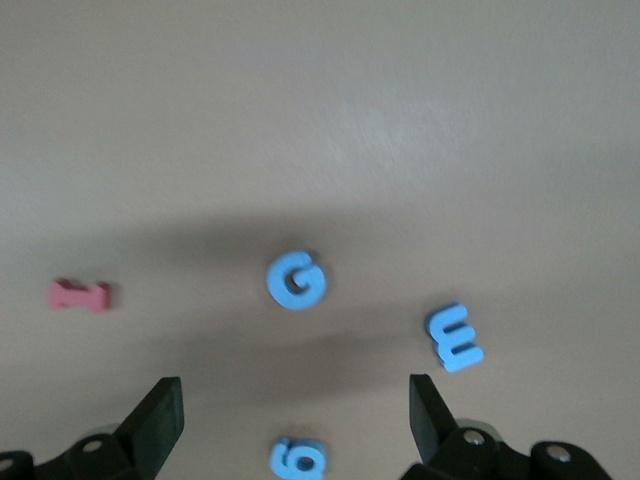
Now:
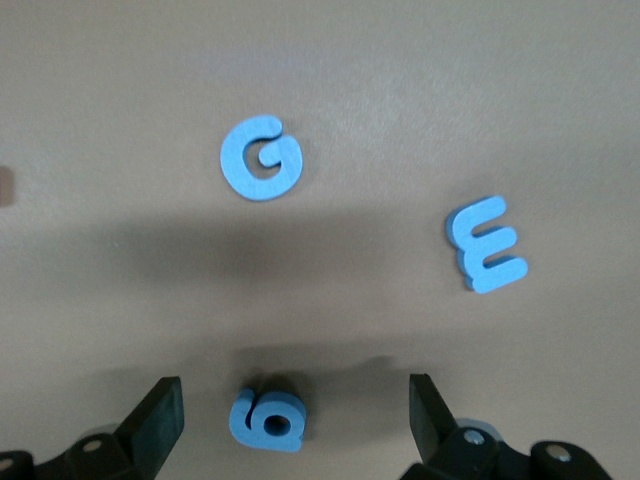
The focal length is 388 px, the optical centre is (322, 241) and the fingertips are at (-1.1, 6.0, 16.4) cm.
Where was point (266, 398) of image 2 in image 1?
[297, 444]
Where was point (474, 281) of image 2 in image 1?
[445, 363]
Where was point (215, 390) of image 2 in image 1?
[260, 438]
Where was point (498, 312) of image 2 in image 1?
[463, 382]
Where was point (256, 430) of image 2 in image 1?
[290, 467]
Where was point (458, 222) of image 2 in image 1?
[434, 322]
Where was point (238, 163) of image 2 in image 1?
[280, 285]
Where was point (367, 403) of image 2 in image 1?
[371, 446]
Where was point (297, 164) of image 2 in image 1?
[322, 287]
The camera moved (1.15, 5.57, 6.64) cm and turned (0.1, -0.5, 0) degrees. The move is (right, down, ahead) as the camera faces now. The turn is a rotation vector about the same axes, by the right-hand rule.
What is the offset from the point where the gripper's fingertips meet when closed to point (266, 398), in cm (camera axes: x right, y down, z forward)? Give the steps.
In image 1: (297, 444)
Lens distortion: small
Without the rotation = (297, 444) rotated by (-0.1, 0.5, 0) degrees = (300, 445)
Shift in y = 445 - 398 = 47 px
Pixels from centre = 445 - 241 = 204 px
Depth = (focal length · move down - pixels from centre · move ahead) / shift = (388 · 5.57 - 204 · 6.64) / 47 = (2161.16 - 1354.56) / 47 = 806.6 / 47 = 17.2 cm
Right of the camera = (x - centre x) · depth / focal length = (266 - 322) · 17.2 / 388 = -2.5 cm
Down from the camera = (y - centre y) · depth / focal length = (398 - 241) · 17.2 / 388 = 7.0 cm
From the fingertips = (right, down, depth) - fingertips = (-2.5, 7.0, 17.2) - (-1.1, 6.0, 16.4) = (-1.4, 1.0, 0.8) cm
Would closing now pinch that exact spot? maybe
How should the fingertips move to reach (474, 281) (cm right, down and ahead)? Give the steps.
In image 1: (445, 363)
Lens distortion: small
Without the rotation = (445, 363) rotated by (-0.1, 0.5, 0) degrees = (449, 364)
Shift in y = 364 - 281 = 83 px
Pixels from centre = 364 - 241 = 123 px
Depth = (focal length · move down - pixels from centre · move ahead) / shift = (388 · 5.57 - 123 · 6.64) / 83 = (2161.16 - 816.72) / 83 = 1344.44 / 83 = 16.2 cm
Right of the camera = (x - centre x) · depth / focal length = (474 - 322) · 16.2 / 388 = 6.3 cm
Down from the camera = (y - centre y) · depth / focal length = (281 - 241) · 16.2 / 388 = 1.7 cm
From the fingertips = (right, down, depth) - fingertips = (6.3, 1.7, 16.2) - (-1.1, 6.0, 16.4) = (7.4, -4.3, -0.2) cm
Would closing now pinch that exact spot? no
